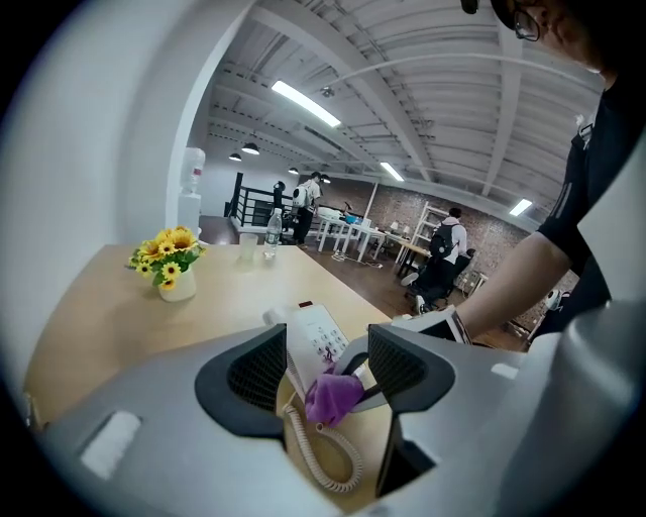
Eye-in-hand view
[INFO] camera-to-keypad at column 321, row 341 distance: 0.30 m
[INFO] camera range to point column 194, row 165: 1.10 m
[INFO] point column 315, row 113/the cloth at column 332, row 395 closer to camera: the cloth at column 332, row 395
